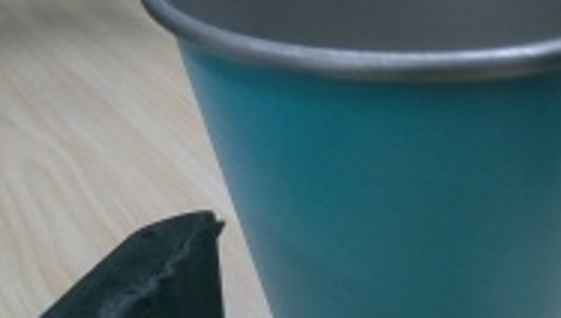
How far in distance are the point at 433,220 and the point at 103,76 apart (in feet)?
0.926

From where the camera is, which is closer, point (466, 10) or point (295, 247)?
point (295, 247)

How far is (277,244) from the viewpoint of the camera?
4.29 inches

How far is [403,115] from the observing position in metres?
0.081

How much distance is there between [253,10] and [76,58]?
9.94 inches

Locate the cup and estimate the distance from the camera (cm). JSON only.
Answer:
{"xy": [427, 187], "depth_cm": 8.8}

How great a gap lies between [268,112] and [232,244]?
14.4 cm

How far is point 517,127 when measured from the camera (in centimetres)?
8.2

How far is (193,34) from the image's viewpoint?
89 mm

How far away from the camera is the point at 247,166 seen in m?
0.102

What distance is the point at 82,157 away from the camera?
0.287 metres

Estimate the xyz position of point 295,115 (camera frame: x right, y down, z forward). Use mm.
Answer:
(2, -6, 87)

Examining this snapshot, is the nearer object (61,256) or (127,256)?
(127,256)

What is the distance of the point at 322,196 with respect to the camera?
0.309 ft

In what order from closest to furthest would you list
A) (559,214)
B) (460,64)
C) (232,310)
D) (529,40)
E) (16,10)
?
(460,64) < (559,214) < (529,40) < (232,310) < (16,10)

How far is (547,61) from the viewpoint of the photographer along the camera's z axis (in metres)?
0.075

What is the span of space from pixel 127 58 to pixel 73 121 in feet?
0.204

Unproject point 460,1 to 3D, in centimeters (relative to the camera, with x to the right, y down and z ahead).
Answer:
(4.1, -3.6, 14.5)
